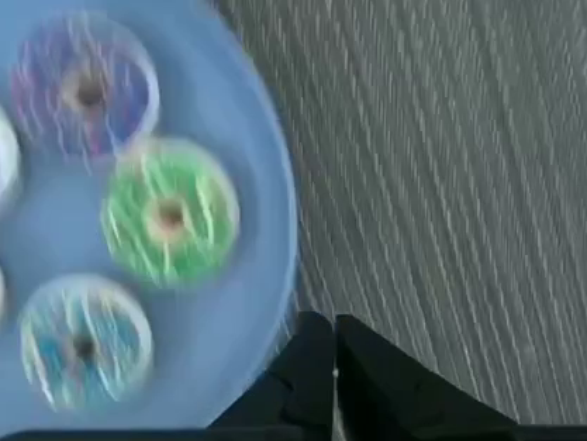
> Which direction, right or left, would a camera pan that heads away from the small blue-iced donut near (85, 327)?
right
> If y counts upward from the bottom of the image, does max(y of the green donut near (169, 207), y of the small blue-iced donut near (85, 327)) equal the y of the green donut near (169, 207)?
yes
> If I add a logo on one half, which half keeps it off the green donut near (169, 207), left or right?
right
